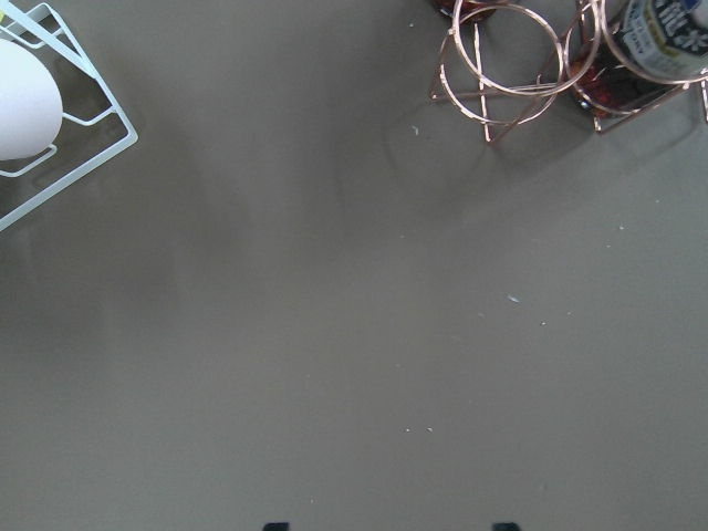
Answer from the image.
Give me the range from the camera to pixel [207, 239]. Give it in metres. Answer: 0.414
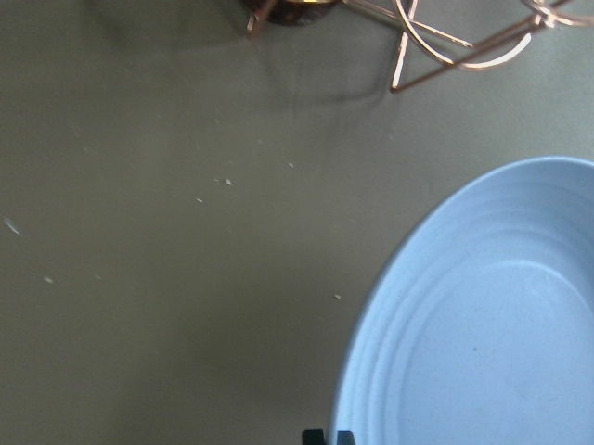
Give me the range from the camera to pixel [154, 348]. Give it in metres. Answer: 0.229
